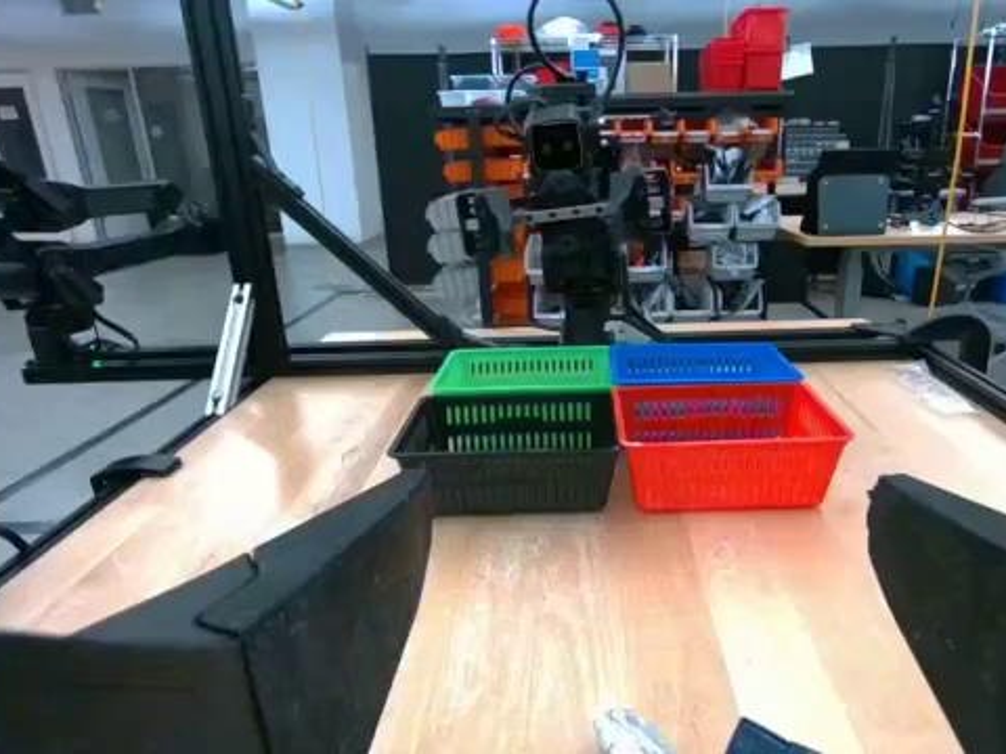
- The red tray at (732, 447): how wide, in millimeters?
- roughly 140 millimeters
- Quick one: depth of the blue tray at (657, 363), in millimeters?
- roughly 607 millimeters
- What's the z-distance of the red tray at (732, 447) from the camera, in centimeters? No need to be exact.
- roughly 43 centimeters
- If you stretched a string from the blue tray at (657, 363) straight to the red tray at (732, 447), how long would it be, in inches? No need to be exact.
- roughly 7 inches
